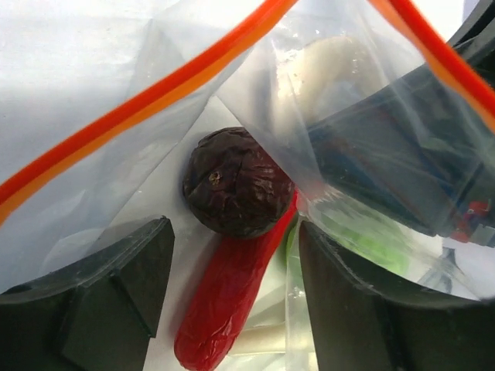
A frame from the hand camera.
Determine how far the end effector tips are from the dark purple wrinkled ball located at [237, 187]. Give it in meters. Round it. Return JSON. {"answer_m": 0.02}
